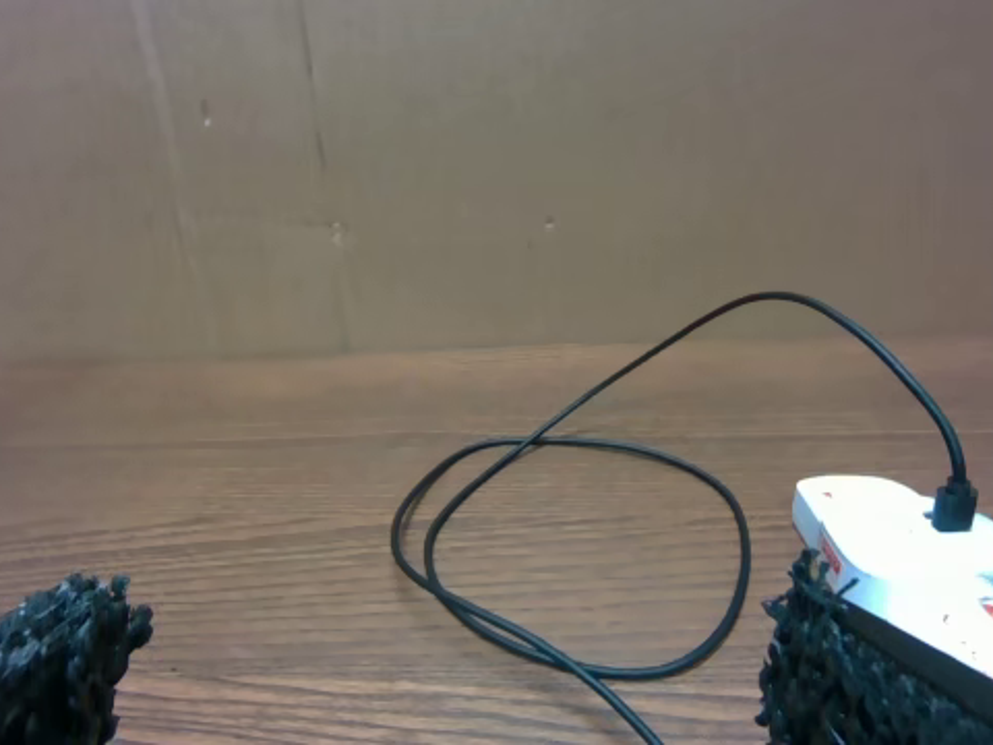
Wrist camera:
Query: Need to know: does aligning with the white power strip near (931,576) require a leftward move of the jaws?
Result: No
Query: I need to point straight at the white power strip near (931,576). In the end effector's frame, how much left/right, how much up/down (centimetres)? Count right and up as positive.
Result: (19.2, -11.6)
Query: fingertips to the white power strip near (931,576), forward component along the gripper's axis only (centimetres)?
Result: 13.9
